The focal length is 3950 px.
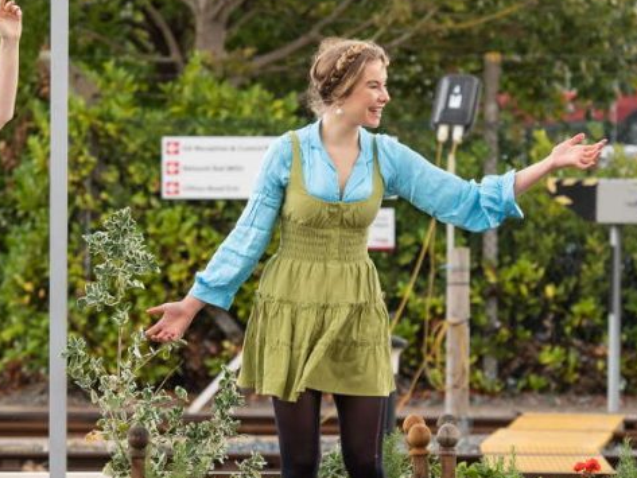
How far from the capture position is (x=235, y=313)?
27927 mm

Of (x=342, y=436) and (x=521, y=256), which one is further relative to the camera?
(x=521, y=256)

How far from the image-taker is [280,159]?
1141cm

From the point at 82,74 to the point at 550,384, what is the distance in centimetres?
446

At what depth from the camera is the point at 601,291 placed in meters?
28.1

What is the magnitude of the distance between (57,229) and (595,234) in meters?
16.1

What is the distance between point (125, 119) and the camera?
27.6 metres

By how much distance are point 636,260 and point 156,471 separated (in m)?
16.4

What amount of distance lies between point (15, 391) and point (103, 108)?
2.17 metres

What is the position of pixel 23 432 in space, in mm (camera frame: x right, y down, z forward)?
(-1719, 1130, 23055)

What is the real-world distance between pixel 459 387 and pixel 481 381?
4769mm

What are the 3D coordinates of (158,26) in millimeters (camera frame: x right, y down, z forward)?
(-1262, -1676, 31190)

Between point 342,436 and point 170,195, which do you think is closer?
point 342,436

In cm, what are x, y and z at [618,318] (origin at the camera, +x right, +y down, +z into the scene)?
(199, 53, 2613)

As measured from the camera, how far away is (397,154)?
11.5 m

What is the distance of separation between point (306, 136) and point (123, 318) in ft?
3.99

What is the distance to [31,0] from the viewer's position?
2863 cm

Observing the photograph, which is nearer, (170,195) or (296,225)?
(296,225)

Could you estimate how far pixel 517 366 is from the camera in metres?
28.1

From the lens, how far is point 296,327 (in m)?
11.2

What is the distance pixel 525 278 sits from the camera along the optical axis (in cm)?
2780
